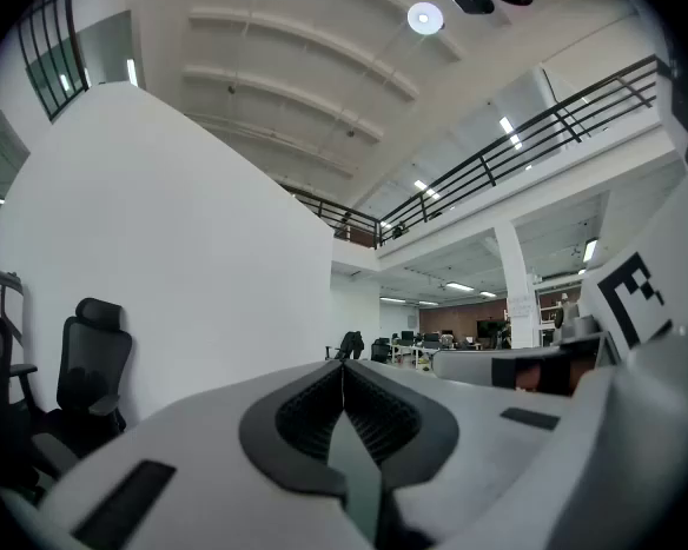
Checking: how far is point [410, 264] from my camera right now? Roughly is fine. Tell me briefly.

The scene depth at point [410, 264] is 10 ft.

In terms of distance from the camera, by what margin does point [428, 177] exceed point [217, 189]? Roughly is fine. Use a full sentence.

The difference in camera distance, point [428, 177] minus point [217, 189], is 15 ft.

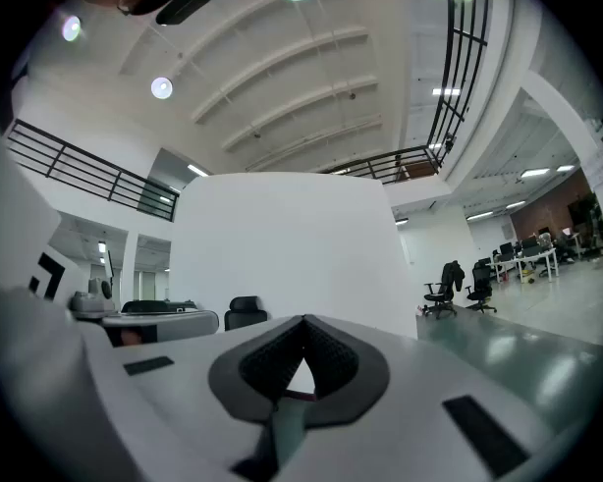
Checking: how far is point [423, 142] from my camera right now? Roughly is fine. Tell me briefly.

The scene depth at point [423, 142] is 15 ft.

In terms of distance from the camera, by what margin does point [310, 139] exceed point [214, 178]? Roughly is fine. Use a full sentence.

The difference in camera distance, point [310, 139] minus point [214, 178], is 8 ft.

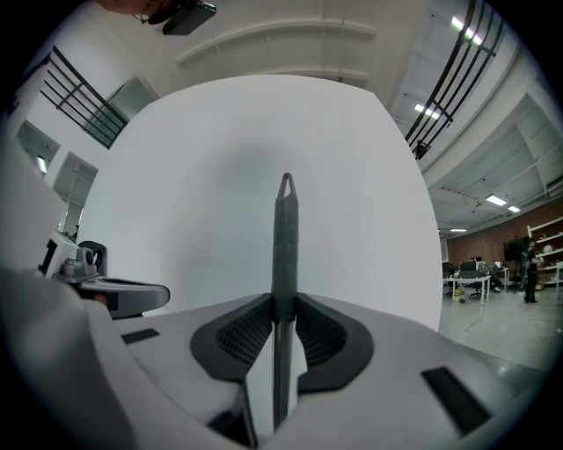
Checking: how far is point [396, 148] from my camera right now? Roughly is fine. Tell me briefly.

The scene depth at point [396, 148] is 1 ft.

